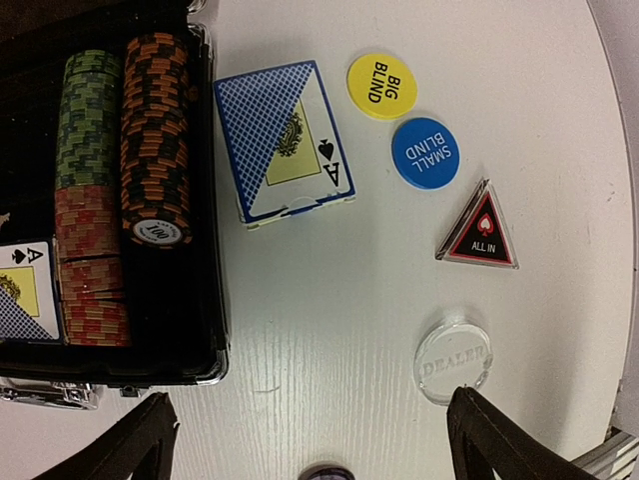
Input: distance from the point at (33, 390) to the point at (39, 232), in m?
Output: 0.123 m
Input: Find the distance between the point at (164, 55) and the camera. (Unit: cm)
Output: 15.7 cm
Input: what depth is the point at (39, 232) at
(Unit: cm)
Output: 16.6 cm
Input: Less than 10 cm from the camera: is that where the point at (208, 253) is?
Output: nope
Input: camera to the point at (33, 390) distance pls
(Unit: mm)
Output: 180 mm
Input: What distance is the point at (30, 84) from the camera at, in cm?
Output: 15.8 cm
